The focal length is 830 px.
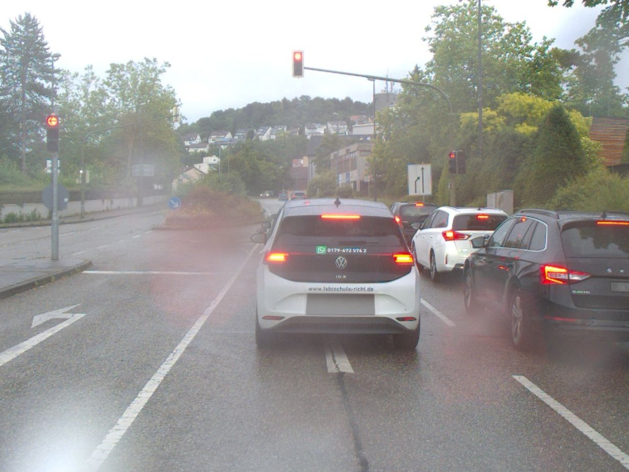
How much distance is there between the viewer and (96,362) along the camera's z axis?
7.96 m

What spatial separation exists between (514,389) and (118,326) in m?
5.18

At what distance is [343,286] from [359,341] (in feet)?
2.31

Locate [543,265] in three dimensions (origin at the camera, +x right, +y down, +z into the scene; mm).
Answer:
(2299, 278, 8300)

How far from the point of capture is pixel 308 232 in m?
8.33

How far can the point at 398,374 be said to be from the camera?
8031mm

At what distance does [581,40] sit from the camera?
18.4 meters

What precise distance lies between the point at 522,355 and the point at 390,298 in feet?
5.01

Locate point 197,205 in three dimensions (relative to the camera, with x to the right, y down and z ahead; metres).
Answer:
(-5.60, -1.41, 39.70)

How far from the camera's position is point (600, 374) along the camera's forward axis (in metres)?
7.96

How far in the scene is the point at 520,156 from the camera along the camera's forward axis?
3075 centimetres

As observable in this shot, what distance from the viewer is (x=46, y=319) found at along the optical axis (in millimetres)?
10748

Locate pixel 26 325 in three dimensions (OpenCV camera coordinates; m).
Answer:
(-3.53, 1.04, 10.20)

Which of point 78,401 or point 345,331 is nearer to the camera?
point 78,401

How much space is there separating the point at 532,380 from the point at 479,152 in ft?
92.8

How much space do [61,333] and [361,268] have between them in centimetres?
381

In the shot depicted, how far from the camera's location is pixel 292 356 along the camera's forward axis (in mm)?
8236

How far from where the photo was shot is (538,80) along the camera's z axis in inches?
2298

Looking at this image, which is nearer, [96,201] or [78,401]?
[78,401]

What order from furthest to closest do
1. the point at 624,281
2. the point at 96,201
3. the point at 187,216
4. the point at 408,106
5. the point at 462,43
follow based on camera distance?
the point at 96,201
the point at 408,106
the point at 462,43
the point at 187,216
the point at 624,281

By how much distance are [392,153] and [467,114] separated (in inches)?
351

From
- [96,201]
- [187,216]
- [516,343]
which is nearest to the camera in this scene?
[516,343]
